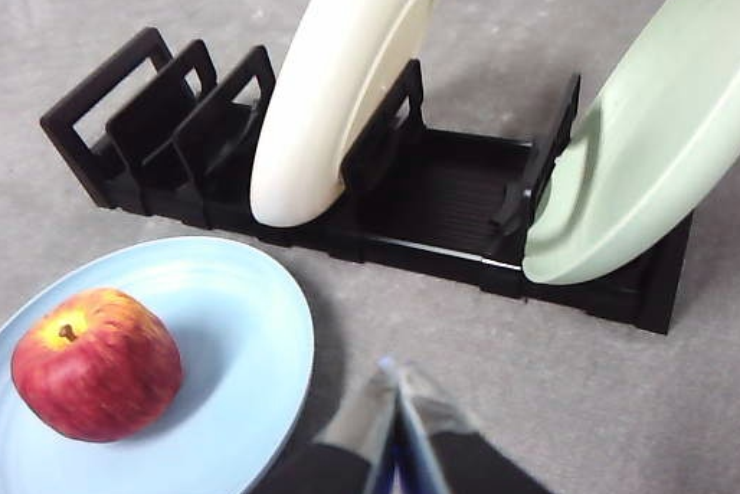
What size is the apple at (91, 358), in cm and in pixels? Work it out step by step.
Physical span ≈ 7.5 cm
Endpoints: (50, 308), (146, 425)
Span in pixels = sqrt((146 - 50)^2 + (425 - 308)^2) = 151 px
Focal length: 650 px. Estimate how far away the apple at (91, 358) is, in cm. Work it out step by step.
Depth = focal length * physical span / span in pixels = 650 * 7.5 / 151 = 32.3 cm
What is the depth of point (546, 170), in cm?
35.4
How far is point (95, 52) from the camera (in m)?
0.640
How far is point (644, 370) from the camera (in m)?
0.322
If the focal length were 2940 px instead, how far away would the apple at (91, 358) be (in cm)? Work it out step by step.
Depth = focal length * physical span / span in pixels = 2940 * 7.5 / 151 = 146.0 cm
